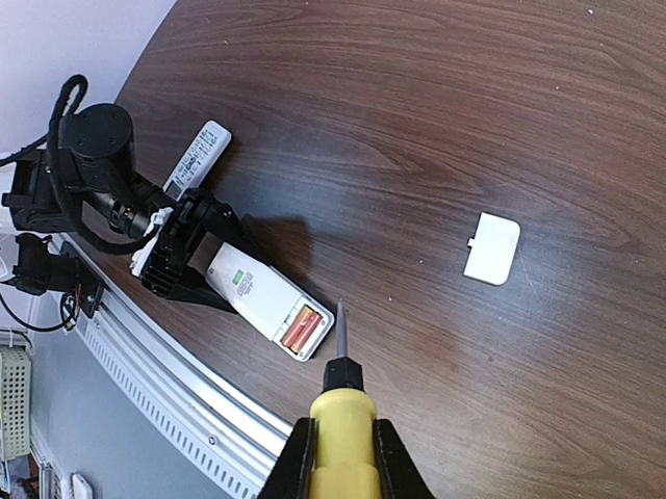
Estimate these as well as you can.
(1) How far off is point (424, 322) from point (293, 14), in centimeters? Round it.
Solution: 44 cm
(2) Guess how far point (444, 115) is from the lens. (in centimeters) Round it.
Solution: 31 cm
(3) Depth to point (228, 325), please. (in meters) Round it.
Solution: 0.36 m
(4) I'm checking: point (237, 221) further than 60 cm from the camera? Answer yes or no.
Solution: No
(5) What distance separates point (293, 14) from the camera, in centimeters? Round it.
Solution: 43 cm
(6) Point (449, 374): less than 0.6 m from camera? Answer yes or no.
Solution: Yes
